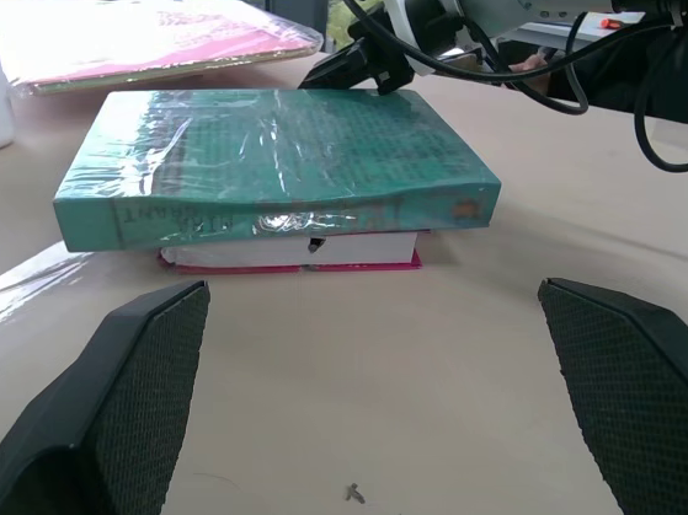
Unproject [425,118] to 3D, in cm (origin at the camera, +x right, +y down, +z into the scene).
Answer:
(6.0, -10.2, 35.7)

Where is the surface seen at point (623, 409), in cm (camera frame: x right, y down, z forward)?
(4.4, 2.4, 7.6)

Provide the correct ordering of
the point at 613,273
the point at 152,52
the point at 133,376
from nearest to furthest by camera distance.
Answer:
the point at 133,376 → the point at 613,273 → the point at 152,52

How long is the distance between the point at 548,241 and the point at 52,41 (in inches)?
19.55

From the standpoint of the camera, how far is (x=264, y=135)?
316 mm

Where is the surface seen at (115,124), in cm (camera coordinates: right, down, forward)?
(-15.0, -8.8, 31.3)

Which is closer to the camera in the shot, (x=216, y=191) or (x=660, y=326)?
(x=660, y=326)

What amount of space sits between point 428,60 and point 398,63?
0.033 m

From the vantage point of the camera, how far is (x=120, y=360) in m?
0.065

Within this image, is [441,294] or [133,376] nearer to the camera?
[133,376]

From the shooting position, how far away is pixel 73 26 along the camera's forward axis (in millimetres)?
518

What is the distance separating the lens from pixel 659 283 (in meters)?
0.315

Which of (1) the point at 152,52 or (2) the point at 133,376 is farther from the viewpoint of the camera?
(1) the point at 152,52

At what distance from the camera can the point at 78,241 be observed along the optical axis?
0.243m

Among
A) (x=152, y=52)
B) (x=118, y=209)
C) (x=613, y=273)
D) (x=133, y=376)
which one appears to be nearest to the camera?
(x=133, y=376)

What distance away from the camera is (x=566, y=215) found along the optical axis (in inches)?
14.75

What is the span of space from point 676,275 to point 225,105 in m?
0.335

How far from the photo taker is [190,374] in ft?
0.294

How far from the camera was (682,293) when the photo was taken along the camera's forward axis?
1.013 feet

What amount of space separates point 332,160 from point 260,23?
36.5cm

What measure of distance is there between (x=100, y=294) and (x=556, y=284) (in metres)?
0.235

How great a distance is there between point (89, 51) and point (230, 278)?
1.085 ft

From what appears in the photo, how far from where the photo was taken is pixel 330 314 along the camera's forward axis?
0.853 ft
